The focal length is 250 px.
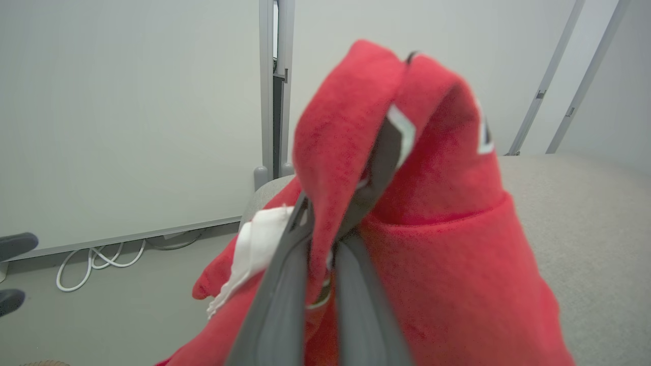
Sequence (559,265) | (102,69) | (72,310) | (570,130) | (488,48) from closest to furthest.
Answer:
(559,265) → (102,69) → (72,310) → (488,48) → (570,130)

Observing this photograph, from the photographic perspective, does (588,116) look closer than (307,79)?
No

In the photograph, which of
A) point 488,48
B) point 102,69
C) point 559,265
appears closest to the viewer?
point 559,265

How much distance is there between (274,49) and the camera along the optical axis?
0.57 meters

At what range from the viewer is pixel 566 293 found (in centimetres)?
24.6

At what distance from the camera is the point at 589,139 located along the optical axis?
87.7 cm

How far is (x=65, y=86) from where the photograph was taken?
17.74 inches

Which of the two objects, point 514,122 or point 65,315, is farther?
point 514,122

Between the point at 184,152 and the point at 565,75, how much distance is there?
1.35 meters

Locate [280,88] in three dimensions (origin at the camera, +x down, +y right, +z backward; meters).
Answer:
(-0.231, -0.106, -0.621)

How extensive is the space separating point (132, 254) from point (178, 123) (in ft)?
1.37

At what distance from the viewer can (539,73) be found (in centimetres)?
91.3

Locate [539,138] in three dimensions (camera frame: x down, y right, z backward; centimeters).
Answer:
(-18.5, 93.8, -104.5)

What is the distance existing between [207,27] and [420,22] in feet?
1.74

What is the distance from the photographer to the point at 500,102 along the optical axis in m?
0.92

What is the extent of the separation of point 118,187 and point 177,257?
0.25m

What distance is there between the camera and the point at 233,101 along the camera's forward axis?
1.936 feet

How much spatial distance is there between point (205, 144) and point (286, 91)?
0.24 m

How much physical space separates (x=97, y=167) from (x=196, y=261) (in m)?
0.34

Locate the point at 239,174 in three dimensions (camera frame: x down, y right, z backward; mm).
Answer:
(-19, -232, -691)

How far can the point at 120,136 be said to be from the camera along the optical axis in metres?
0.53

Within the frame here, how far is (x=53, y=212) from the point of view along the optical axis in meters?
0.54

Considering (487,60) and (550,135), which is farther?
(550,135)
